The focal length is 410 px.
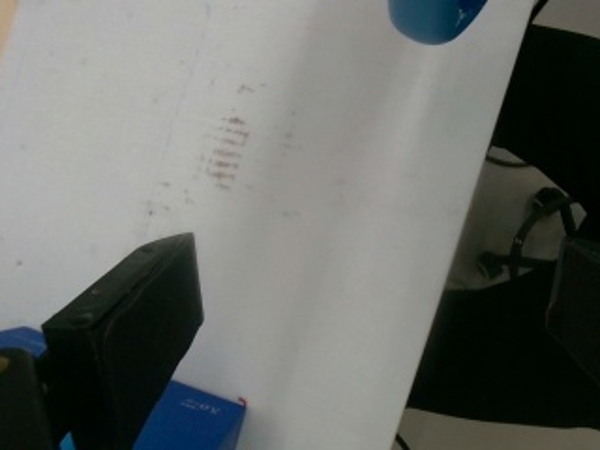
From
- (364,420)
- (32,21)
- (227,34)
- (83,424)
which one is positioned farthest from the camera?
(32,21)

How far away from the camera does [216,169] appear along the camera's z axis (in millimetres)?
408

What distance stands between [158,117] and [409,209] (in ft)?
0.872

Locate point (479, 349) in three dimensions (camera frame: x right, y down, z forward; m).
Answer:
(0.208, 0.145, 0.455)

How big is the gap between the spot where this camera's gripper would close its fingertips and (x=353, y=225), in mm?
277

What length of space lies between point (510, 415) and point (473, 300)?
13.3 centimetres

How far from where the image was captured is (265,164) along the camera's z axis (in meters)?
0.401

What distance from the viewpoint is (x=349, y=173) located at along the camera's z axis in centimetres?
38.9

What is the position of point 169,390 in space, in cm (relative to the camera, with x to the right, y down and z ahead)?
(-11.8, 15.2, 38.0)

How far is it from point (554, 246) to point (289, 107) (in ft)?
2.546

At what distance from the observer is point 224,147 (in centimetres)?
40.8

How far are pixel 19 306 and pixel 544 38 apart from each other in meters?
0.656

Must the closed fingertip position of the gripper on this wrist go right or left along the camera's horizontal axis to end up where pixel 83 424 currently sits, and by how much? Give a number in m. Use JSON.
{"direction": "left", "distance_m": 0.053}

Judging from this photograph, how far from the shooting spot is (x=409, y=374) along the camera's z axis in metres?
0.374

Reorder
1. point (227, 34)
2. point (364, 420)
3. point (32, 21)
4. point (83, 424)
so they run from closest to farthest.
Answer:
1. point (83, 424)
2. point (364, 420)
3. point (227, 34)
4. point (32, 21)

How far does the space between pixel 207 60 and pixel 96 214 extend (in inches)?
7.52

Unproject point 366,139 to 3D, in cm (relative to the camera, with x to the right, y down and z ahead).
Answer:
(6.5, -8.2, 38.8)

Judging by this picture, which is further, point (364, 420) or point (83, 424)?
point (364, 420)

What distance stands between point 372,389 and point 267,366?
0.103m

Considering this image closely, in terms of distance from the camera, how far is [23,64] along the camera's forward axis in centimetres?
44.3

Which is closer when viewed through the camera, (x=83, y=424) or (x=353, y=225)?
(x=83, y=424)

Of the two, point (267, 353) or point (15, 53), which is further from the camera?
point (15, 53)

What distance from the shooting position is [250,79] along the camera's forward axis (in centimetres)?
40.6

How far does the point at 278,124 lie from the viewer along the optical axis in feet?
1.314

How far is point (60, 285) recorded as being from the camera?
42.8 cm

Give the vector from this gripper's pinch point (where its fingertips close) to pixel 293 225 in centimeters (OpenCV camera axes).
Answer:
(-2.5, -0.6, 28.4)

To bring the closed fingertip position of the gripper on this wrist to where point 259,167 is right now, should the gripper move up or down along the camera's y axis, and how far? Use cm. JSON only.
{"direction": "up", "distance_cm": 6.3}
